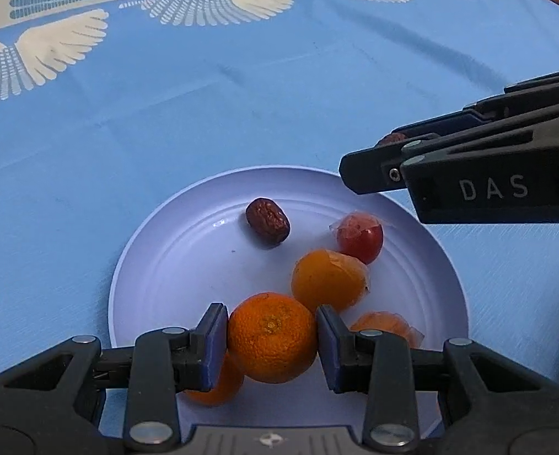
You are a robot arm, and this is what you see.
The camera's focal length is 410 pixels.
Question: Is pixel (466, 390) or is pixel (254, 68) the farther one from the camera?
Answer: Pixel (254, 68)

Question: What's the camera's distance to pixel (424, 68)?
Answer: About 45.4 cm

Question: I'm trying to figure out how much farther back pixel (210, 209) is than pixel (485, 167). Any idea?
Answer: About 17.1 cm

